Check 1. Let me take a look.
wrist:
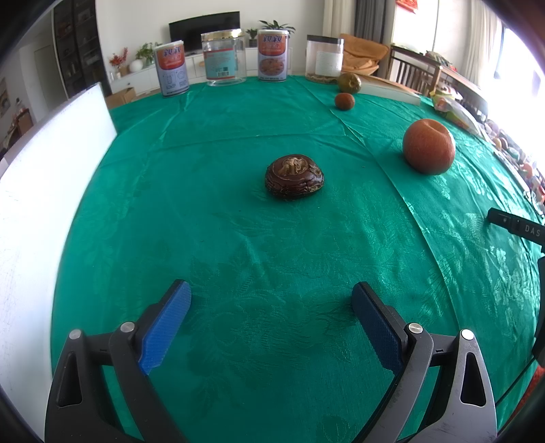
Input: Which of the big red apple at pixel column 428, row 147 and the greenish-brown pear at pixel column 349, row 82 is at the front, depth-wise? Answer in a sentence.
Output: Between the big red apple at pixel column 428, row 147 and the greenish-brown pear at pixel column 349, row 82, the one closer to the camera is the big red apple.
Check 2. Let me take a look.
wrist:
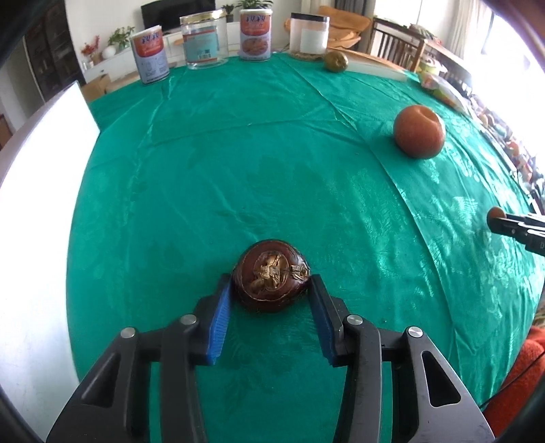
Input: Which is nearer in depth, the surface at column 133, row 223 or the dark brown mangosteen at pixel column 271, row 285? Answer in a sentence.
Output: Of the surface at column 133, row 223 and the dark brown mangosteen at pixel column 271, row 285, the shallower in depth is the dark brown mangosteen at pixel column 271, row 285.
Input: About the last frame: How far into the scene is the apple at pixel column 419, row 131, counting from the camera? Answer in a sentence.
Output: The camera sees the apple at pixel column 419, row 131 at a depth of 16.4 cm.
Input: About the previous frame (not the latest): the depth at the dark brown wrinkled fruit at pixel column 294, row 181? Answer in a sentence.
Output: The estimated depth of the dark brown wrinkled fruit at pixel column 294, row 181 from the camera is 14.4 cm.
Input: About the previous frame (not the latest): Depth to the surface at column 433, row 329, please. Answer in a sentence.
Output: The distance between the lens and the surface at column 433, row 329 is 9.3 cm.
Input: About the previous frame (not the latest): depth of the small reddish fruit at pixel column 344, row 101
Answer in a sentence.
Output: Looking through the camera, the small reddish fruit at pixel column 344, row 101 is about 26.3 cm away.
